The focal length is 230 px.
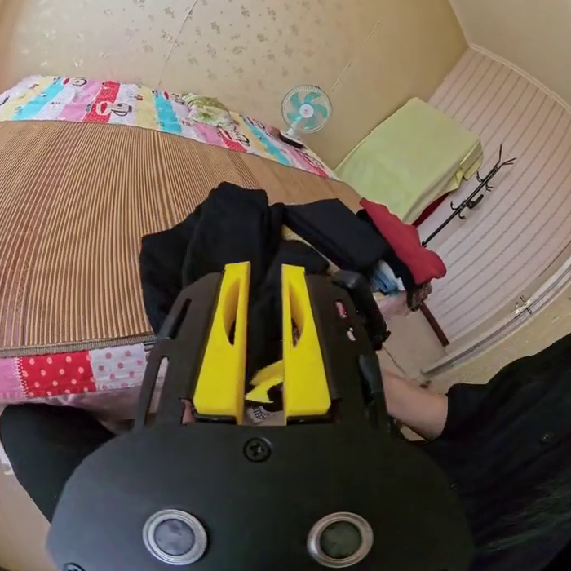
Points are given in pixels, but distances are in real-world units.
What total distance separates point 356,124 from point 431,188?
2.859 ft

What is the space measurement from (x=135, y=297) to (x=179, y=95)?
144.6 cm

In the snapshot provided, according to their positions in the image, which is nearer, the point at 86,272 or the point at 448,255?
the point at 86,272

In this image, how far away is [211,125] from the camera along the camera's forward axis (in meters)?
0.96

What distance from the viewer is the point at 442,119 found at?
1.40 metres

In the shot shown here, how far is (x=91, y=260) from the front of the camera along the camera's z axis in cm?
28.5

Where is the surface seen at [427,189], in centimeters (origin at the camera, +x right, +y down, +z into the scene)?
(118.8, -76.9, 160.6)

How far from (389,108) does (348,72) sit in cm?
61.0

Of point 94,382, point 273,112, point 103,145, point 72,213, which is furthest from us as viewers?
point 273,112

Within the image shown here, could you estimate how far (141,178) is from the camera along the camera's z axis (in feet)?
1.51

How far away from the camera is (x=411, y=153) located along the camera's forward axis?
1.63 metres

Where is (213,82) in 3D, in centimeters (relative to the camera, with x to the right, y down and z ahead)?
(-43.7, -127.7, 105.3)

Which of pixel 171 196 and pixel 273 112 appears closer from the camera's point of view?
pixel 171 196

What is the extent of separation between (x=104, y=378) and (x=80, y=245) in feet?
0.73

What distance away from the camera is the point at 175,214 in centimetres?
45.3

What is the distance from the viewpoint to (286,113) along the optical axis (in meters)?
1.28

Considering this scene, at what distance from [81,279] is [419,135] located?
235.8cm

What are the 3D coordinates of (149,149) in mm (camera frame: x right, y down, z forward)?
(-412, -413, 548)

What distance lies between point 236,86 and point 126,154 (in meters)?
1.16

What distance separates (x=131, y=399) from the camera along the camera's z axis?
263 millimetres

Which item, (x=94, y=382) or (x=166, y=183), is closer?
(x=94, y=382)

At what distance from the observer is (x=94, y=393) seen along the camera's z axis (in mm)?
213

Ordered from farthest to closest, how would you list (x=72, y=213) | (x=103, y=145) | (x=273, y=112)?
(x=273, y=112), (x=103, y=145), (x=72, y=213)
